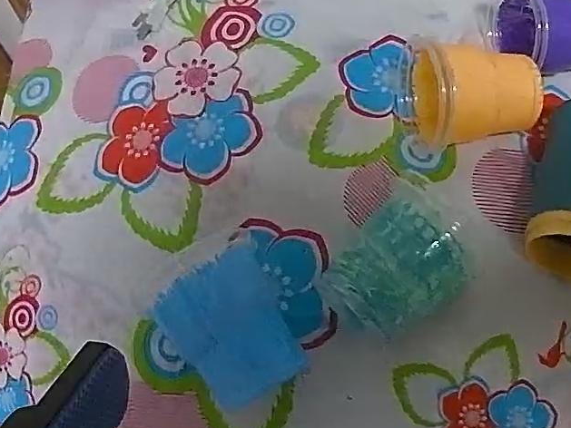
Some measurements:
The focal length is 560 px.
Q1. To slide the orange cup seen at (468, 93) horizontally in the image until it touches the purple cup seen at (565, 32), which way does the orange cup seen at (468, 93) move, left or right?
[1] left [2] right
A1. 2

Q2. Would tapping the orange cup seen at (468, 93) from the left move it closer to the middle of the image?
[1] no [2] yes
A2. 1

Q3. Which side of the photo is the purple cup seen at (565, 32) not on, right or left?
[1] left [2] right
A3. 1

